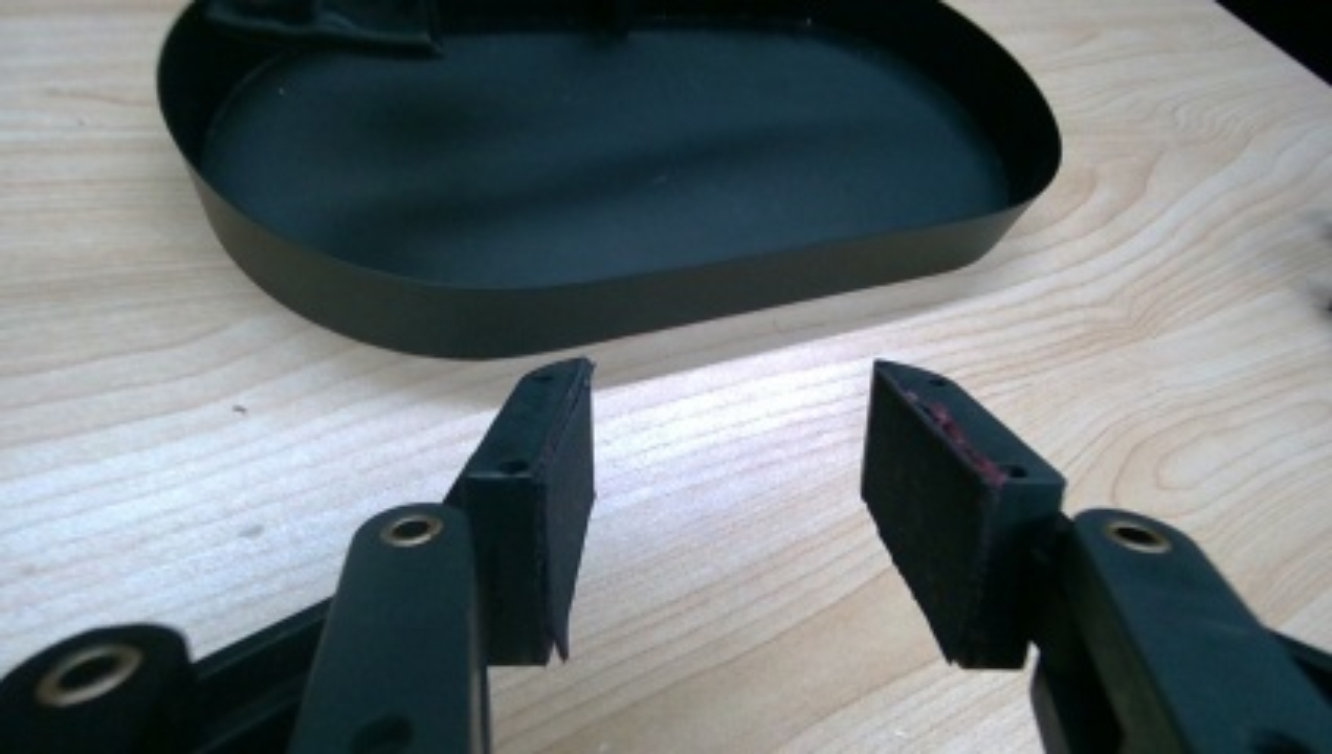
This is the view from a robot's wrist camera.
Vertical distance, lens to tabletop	15.3 cm
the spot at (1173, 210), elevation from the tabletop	0.0 cm
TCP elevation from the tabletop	6.0 cm
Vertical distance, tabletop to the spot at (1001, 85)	2.2 cm
